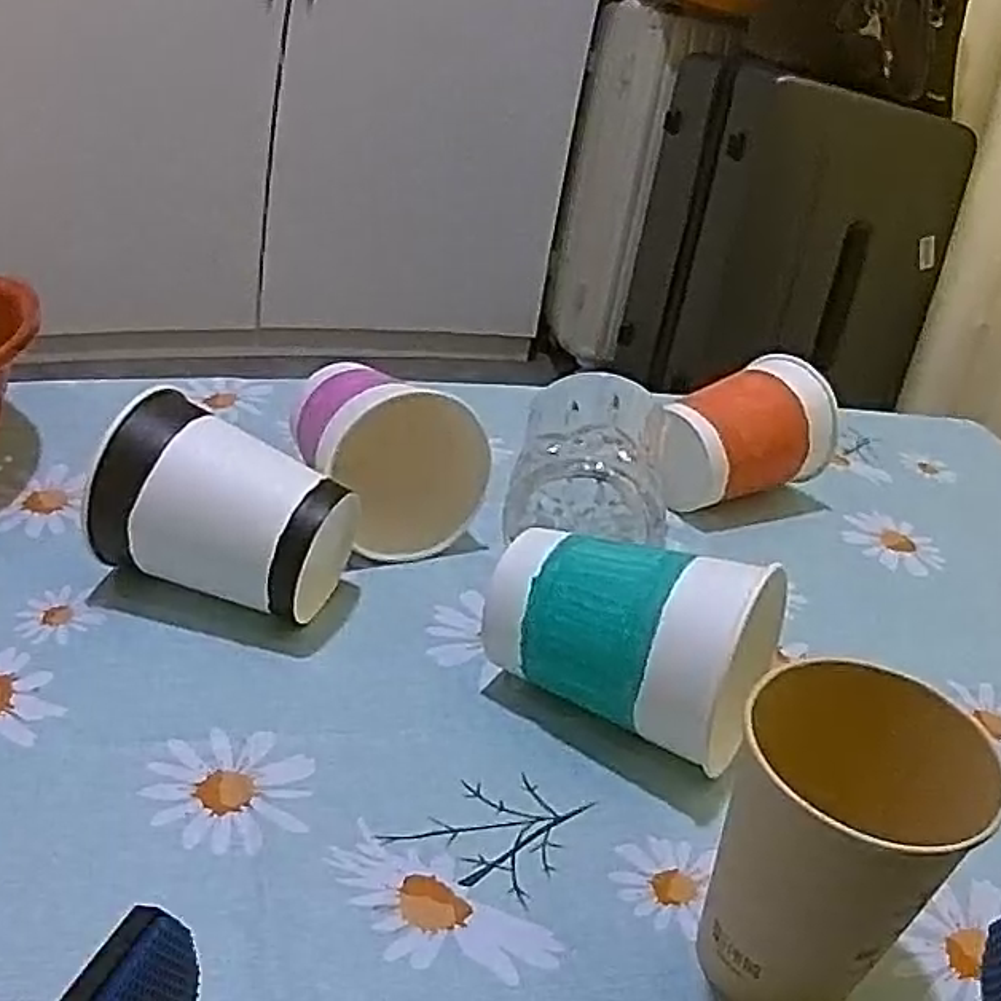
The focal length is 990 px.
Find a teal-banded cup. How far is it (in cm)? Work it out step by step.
Position in the image: (649, 636)
Endpoints: (594, 714), (663, 549)
Apparent size = √((663 - 594)² + (714 - 549)²) = 179 px
Physical size ≈ 6.0 cm
Depth = focal length × physical size / apparent size = 990 × 6.0 / 179 = 33.2 cm
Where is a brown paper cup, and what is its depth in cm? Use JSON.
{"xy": [871, 781], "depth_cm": 27.0}
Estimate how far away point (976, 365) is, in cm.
130.8
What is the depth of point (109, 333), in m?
1.48
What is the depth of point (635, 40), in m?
1.36
